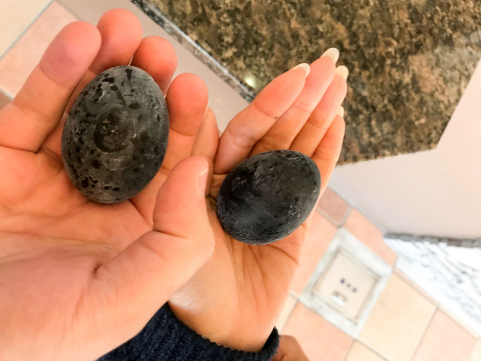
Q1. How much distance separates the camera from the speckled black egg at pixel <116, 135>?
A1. Approx. 17.8 cm.

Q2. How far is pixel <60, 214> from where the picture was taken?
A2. Approx. 18.6 cm.

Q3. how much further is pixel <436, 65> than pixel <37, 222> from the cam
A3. Approx. 8.2 cm.

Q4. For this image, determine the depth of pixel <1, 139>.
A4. Approx. 18.6 cm.

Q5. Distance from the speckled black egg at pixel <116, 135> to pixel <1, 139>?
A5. Approx. 5.2 cm.

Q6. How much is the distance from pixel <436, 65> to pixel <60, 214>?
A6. Approx. 22.5 cm.

